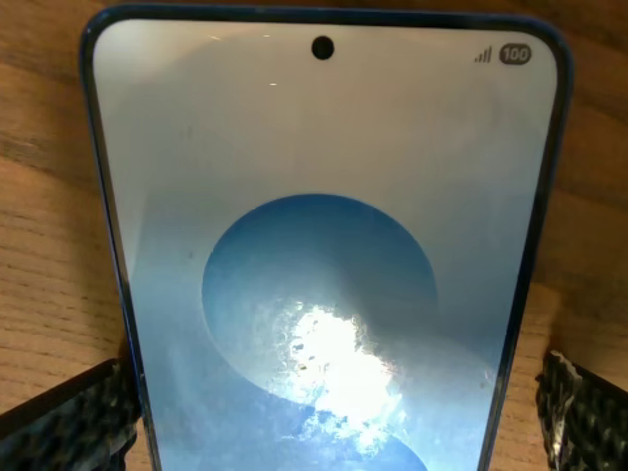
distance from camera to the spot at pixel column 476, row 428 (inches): 3.6
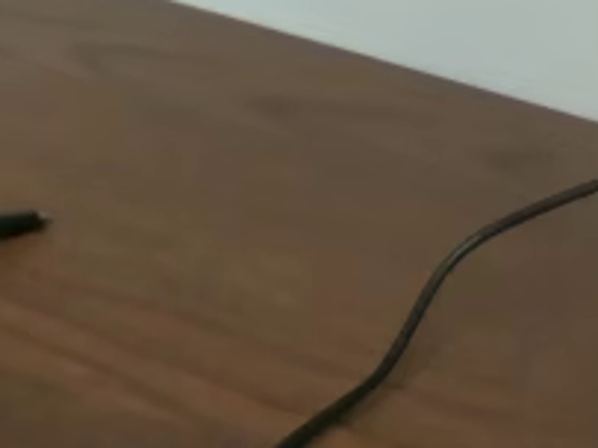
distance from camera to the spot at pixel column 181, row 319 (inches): 14.7
